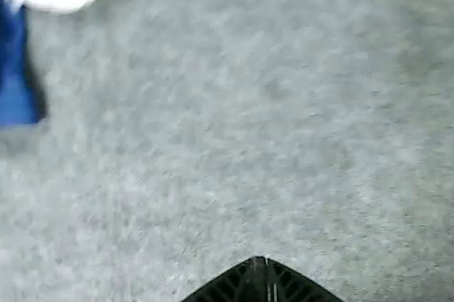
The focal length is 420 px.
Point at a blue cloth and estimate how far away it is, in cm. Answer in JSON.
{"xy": [17, 101], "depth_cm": 20.2}
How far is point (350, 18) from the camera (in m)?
0.199
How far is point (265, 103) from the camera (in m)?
0.214
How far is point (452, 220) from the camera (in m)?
0.235
